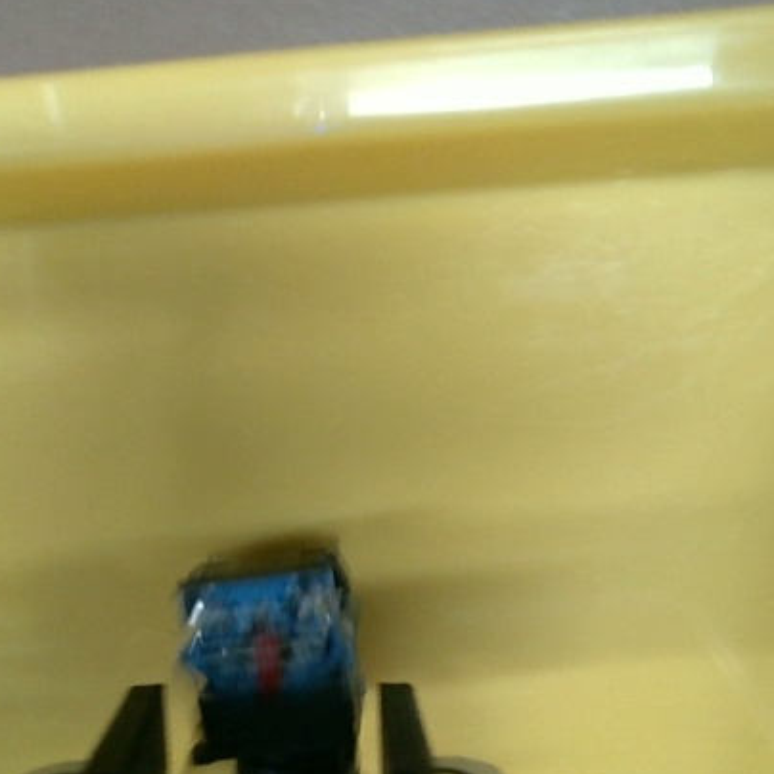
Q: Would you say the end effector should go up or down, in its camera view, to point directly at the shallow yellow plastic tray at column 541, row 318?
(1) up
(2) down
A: 1
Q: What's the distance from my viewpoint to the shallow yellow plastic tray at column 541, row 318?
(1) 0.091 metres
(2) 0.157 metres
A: 2
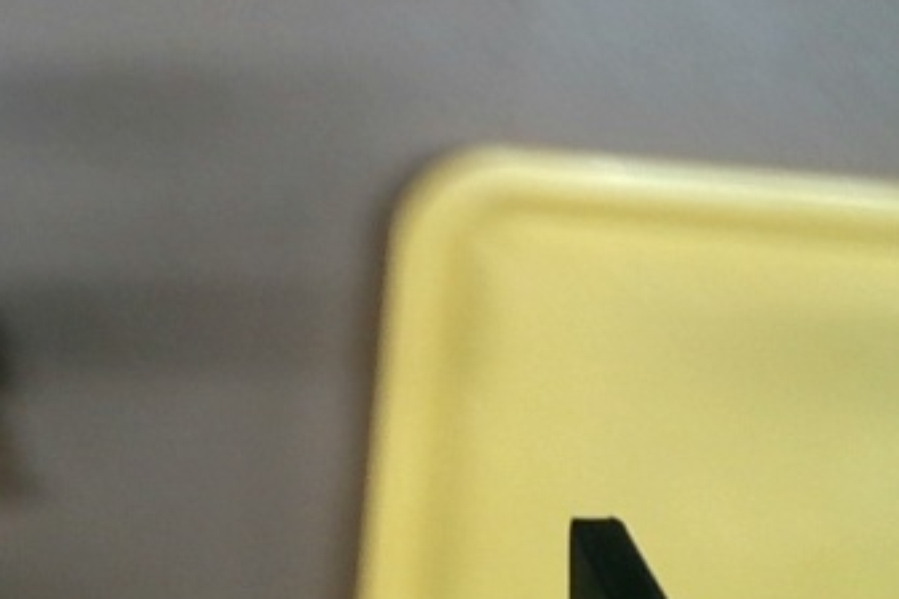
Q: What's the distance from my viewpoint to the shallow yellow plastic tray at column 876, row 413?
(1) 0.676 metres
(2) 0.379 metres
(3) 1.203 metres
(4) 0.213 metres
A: 2
